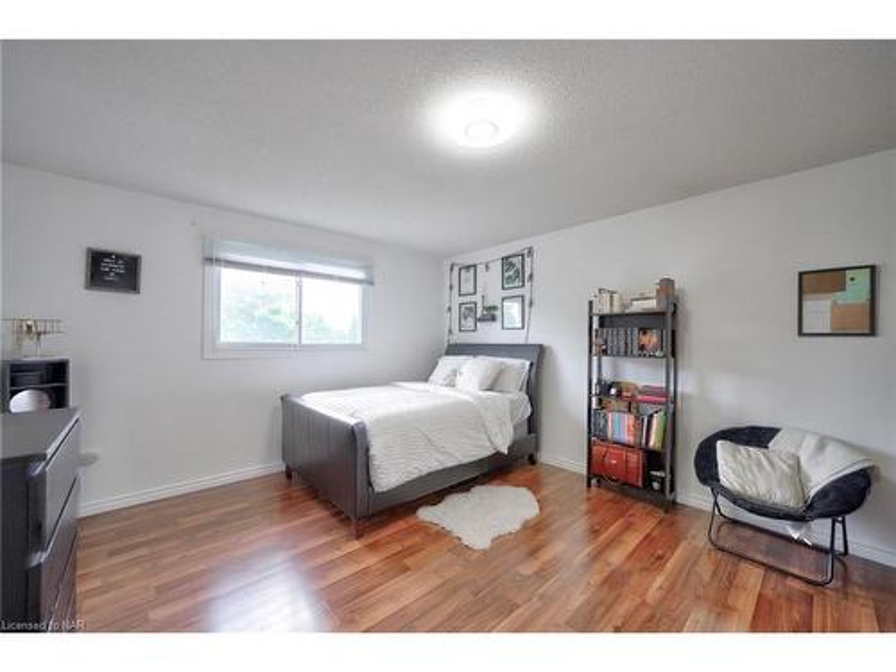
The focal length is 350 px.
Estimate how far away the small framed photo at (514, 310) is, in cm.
375.6
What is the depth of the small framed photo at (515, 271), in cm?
375.2
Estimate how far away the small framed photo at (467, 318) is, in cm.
423.8
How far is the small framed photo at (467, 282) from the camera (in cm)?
423.8
